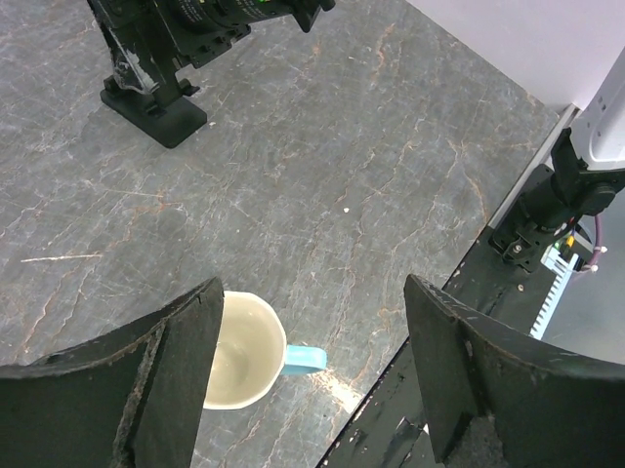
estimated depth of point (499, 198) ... 22 in
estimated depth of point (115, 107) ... 18 in
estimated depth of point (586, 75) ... 26 in
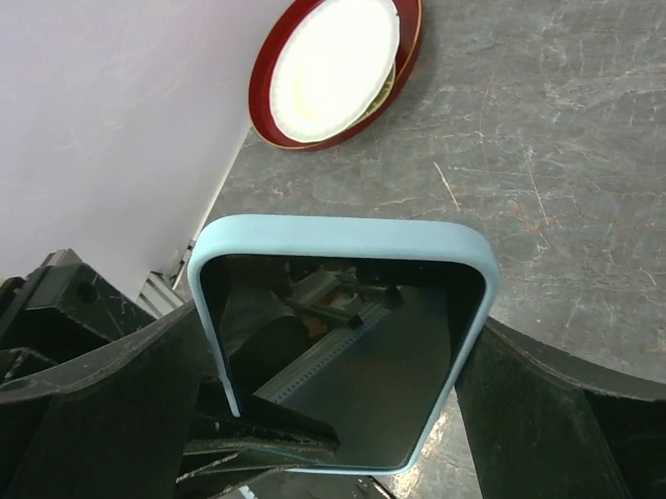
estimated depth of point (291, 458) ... 7 in
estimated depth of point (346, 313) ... 5 in
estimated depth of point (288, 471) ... 18 in
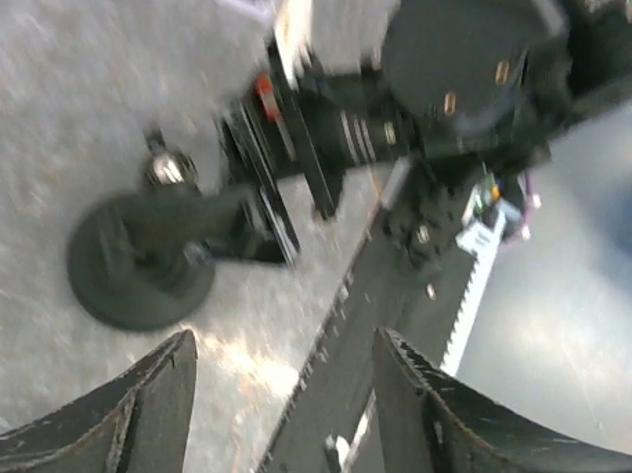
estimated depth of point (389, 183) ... 21 in
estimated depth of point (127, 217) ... 9 in
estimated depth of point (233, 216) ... 11 in
